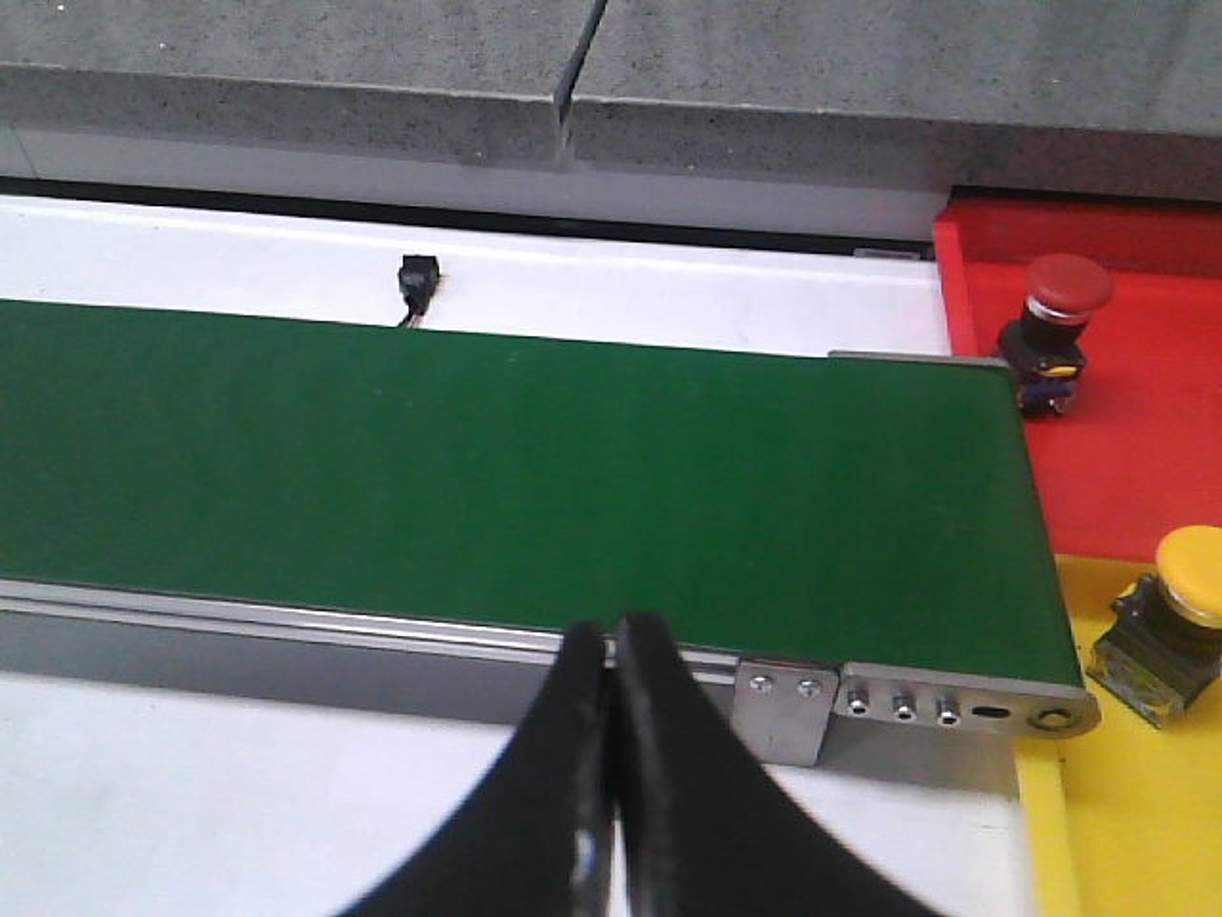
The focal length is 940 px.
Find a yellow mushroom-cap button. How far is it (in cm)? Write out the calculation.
Location: (1190, 553)
Edge pixels: (1188, 526), (1188, 619)
Apparent size = 619 - 526 = 93 px
Real size ≈ 3.4 cm
Distance from the camera = focal length · real size / apparent size = 940 · 3.4 / 93 = 34.4 cm
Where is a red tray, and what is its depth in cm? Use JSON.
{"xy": [1131, 463], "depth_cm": 45.0}
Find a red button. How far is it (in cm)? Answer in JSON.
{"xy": [1072, 285], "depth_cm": 42.3}
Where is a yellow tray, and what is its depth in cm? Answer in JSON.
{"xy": [1121, 801], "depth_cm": 34.1}
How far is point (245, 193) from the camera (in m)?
0.61
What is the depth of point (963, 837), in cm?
33.5
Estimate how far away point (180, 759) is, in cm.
36.4
